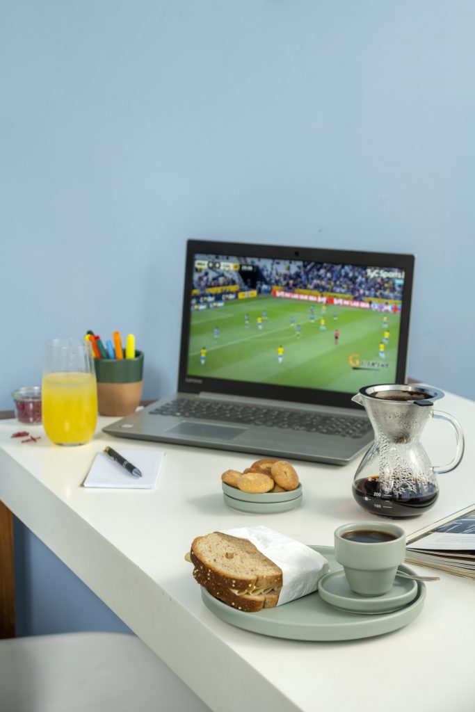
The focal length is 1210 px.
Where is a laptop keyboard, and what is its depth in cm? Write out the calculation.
Position in the image: (264, 417)
Edges: (149, 411), (368, 427)
Span in pixels = √((368 - 149)² + (427 - 411)²) = 220 px
True span ≈ 34.2 cm
Distance from the camera = focal length · true span / span in pixels = 1210 · 34.2 / 220 = 188.1 cm
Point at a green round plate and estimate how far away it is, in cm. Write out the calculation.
Position in the image: (317, 615)
Edges: (210, 610), (419, 612)
Span in pixels = √((419 - 210)² + (612 - 610)²) = 209 px
True span ≈ 21.0 cm
Distance from the camera = focal length · true span / span in pixels = 1210 · 21.0 / 209 = 121.6 cm
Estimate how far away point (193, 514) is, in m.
1.486
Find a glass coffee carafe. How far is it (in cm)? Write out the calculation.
Position in the image: (400, 450)
Edges: (394, 516), (406, 385)
Span in pixels = √((406 - 394)² + (516 - 385)²) = 132 px
True span ≈ 15.9 cm
Distance from the camera = focal length · true span / span in pixels = 1210 · 15.9 / 132 = 145.8 cm
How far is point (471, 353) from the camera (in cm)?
242.9
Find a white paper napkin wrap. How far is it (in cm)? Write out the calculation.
Position in the image: (287, 560)
Edges: (221, 529), (317, 585)
Span in pixels = √((317 - 221)² + (585 - 529)²) = 111 px
True span ≈ 11.6 cm
Distance from the camera = focal length · true span / span in pixels = 1210 · 11.6 / 111 = 126.5 cm
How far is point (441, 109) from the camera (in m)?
2.287
